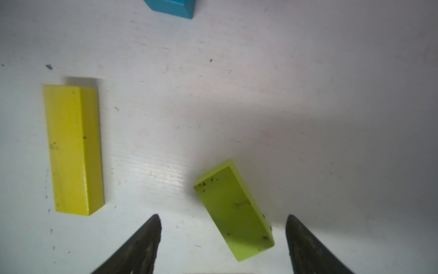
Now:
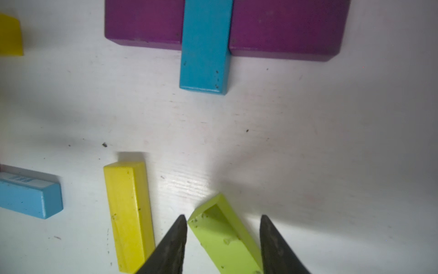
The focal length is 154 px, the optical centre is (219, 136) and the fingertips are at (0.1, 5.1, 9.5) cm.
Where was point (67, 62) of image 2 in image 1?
out of view
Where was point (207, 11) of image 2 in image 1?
out of view
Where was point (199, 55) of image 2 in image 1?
out of view
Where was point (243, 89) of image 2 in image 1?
[209, 14]
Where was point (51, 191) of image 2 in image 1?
out of view
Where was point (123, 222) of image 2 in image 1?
[64, 154]
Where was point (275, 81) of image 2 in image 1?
[242, 10]
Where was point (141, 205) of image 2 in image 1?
[87, 133]
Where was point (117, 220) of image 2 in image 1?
[56, 150]
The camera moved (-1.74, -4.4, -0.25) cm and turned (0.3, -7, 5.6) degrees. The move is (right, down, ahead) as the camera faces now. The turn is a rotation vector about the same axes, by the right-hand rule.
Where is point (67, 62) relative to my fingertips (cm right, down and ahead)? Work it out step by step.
Same point in image 1: out of view, so can't triangulate
Depth ~ 13.1 cm
Right of the camera ~ -13.0 cm
Down from the camera ~ -5.9 cm
Offset = (right, down, depth) - fingertips = (-13.0, -5.9, 13.1) - (0.1, 5.1, 9.5) = (-13.1, -11.0, 3.6) cm
Is that point where the fingertips would close? no
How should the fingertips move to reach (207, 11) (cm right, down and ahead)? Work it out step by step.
Same point in image 1: out of view, so can't triangulate
Depth ~ 9.2 cm
Right of the camera ~ -0.7 cm
Down from the camera ~ -7.0 cm
Offset = (right, down, depth) - fingertips = (-0.7, -7.0, 9.2) - (0.1, 5.1, 9.5) = (-0.8, -12.1, -0.3) cm
Is that point where the fingertips would close? no
